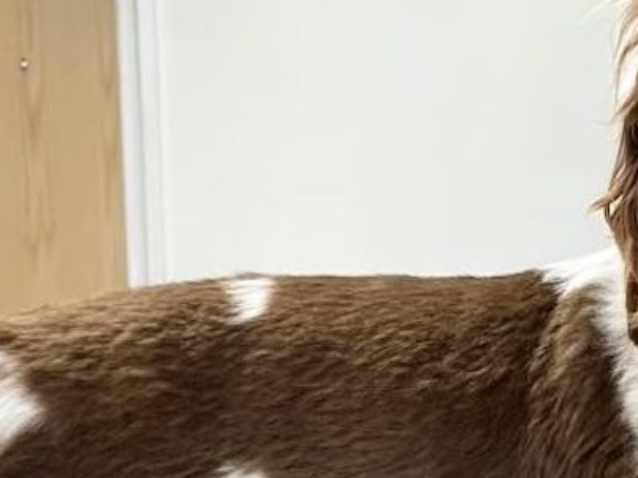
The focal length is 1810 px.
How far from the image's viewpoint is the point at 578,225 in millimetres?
3346

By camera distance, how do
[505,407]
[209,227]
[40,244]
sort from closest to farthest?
[505,407] < [40,244] < [209,227]

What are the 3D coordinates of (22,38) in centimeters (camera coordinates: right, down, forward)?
(-47, -32, 297)

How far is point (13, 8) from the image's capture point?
2919 mm

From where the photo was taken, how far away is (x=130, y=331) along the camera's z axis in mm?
1347

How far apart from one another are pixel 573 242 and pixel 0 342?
2.10m

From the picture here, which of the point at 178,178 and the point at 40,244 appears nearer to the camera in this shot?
the point at 40,244

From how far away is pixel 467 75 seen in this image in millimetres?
3364

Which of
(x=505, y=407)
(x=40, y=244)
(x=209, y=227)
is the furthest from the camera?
(x=209, y=227)

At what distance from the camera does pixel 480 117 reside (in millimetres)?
3367

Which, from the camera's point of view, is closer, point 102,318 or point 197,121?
point 102,318

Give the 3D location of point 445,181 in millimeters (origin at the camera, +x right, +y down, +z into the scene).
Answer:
(238, -108, 3392)

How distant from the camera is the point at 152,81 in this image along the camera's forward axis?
138 inches

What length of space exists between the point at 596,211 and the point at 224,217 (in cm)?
219

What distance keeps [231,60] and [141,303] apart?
2.13m

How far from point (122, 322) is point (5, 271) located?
1524 millimetres

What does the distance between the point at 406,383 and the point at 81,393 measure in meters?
0.23

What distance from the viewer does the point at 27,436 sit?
130cm

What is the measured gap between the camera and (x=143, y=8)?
11.4 feet

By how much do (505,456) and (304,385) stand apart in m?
0.15

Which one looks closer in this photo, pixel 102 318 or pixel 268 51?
pixel 102 318

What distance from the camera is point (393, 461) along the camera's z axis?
1.29 m

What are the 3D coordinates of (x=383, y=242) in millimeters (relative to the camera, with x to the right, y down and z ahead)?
(123, 8, 3435)
